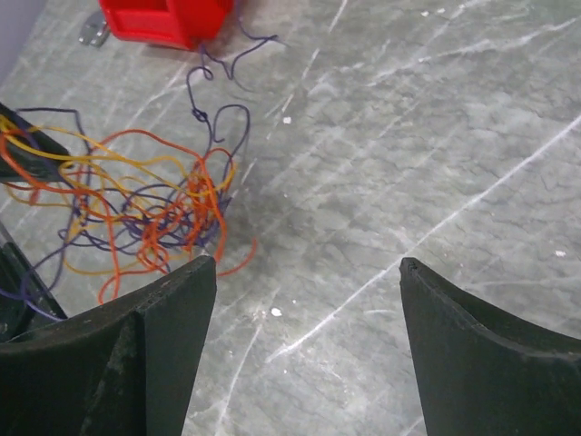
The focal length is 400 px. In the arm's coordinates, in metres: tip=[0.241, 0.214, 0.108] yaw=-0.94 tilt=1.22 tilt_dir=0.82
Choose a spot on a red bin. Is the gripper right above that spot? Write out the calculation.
Red bin: pixel (176, 23)
Where the gripper would land: (390, 292)
Offset right in the image ~ -0.156 m
Offset up in the image ~ 0.224 m
Image right, in the arm's axes = (cos(yaw), sin(yaw)) = (cos(-0.94), sin(-0.94)) = (0.590, -0.808)
Image up, in the arm's axes = (-sin(yaw), cos(yaw)) = (0.808, 0.590)
Move = offset right * image right + offset up * image up = -0.156 * (0.590, -0.808) + 0.224 * (0.808, 0.590) = (0.089, 0.258) m
New position = tip + move = (0.241, 0.214) + (0.089, 0.258) = (0.330, 0.472) m
Distance to move = sqrt(0.089**2 + 0.258**2) = 0.273 m
Lined up (within 0.02 m)? 0.273 >= 0.02, so no
